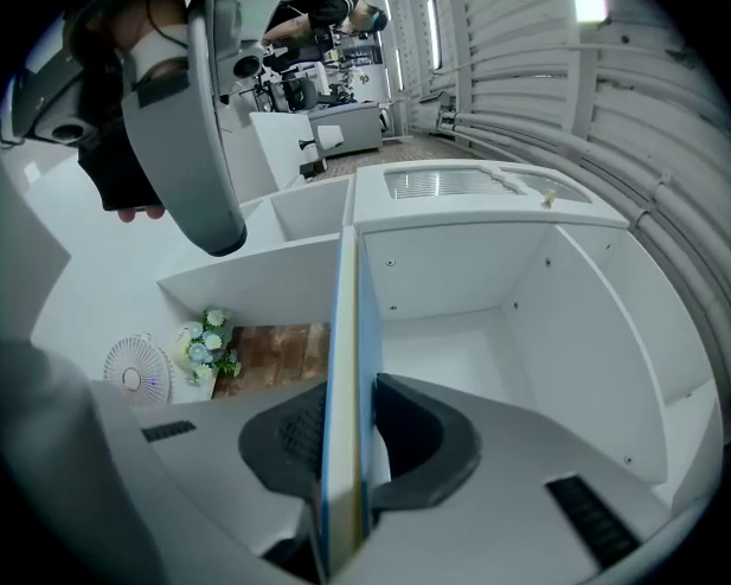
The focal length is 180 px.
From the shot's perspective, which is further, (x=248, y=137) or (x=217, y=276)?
(x=248, y=137)

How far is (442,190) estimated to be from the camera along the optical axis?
26.4 centimetres

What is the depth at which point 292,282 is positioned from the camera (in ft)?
0.986

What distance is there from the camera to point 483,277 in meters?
0.300

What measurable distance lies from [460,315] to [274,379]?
1.636 ft

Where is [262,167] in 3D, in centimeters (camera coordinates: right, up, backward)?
(-58.5, 70.4, -80.7)

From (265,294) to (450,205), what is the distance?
0.351m

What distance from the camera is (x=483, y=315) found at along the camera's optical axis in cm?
37.8

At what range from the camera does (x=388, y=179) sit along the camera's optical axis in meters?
0.334

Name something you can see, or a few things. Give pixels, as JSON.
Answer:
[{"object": "book", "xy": [344, 333]}]

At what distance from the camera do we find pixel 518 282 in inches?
11.95

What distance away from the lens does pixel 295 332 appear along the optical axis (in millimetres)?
505

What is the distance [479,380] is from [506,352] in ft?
0.300

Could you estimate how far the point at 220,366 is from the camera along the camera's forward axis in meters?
0.350

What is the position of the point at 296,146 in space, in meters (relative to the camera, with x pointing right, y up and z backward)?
(-0.560, 1.183, -1.156)

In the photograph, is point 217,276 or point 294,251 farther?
point 217,276

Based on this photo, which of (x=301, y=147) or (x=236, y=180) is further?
(x=301, y=147)

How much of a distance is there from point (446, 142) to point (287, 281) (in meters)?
3.112
